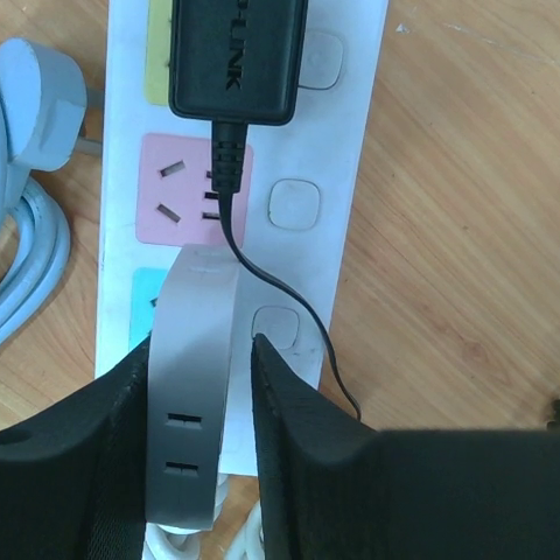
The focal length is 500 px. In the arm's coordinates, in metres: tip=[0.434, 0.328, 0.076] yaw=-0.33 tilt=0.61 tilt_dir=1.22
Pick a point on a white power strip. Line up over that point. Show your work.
White power strip: at (158, 209)
Spot straight below the gripper: (207, 342)
Error right in the image: about -0.016 m
Error up in the image: about 0.038 m
Image right, in the arm's axes = (cos(yaw), sin(yaw)) = (cos(-0.33), sin(-0.33)) = (0.946, -0.324)
Image up, in the arm's axes = (-sin(yaw), cos(yaw)) = (0.324, 0.946)
Move = error right * image right + error up * image up = -0.016 * (0.946, -0.324) + 0.038 * (0.324, 0.946) = (-0.003, 0.041) m
Goal = tip + move = (0.434, 0.328) + (-0.003, 0.041) = (0.431, 0.369) m
Length of the move = sqrt((-0.003)^2 + 0.041^2) = 0.041 m
Lined up already (within 0.02 m)? 0.041 >= 0.02, so no
